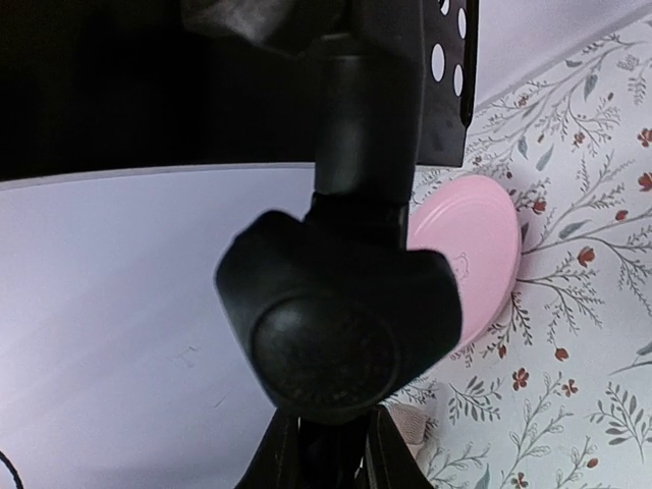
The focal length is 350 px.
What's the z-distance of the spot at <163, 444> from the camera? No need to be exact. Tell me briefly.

I'd say 0.51 m.

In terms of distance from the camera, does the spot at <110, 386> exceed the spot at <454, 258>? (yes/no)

yes

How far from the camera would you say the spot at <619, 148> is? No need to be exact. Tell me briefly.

About 0.20 m.

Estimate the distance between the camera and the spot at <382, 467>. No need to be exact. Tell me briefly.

About 0.06 m from the camera.

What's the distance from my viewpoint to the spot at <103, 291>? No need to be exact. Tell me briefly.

Estimated at 0.52 m.

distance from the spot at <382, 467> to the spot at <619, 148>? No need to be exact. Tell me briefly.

roughly 0.29 m

